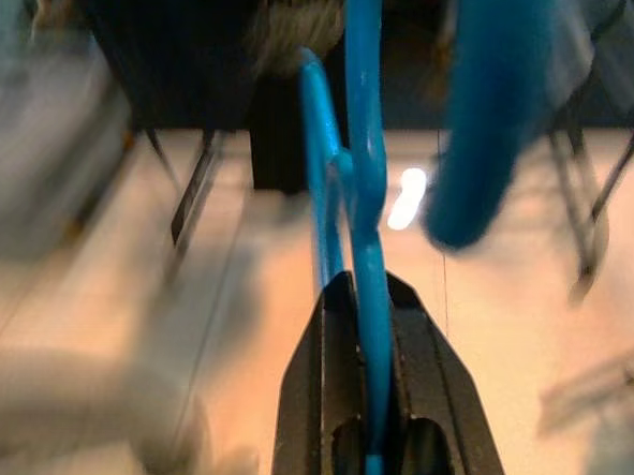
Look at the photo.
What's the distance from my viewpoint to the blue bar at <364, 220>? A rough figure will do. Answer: About 8cm
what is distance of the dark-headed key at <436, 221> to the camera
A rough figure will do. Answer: I can't answer that: there isn't a dark-headed key in the photo.
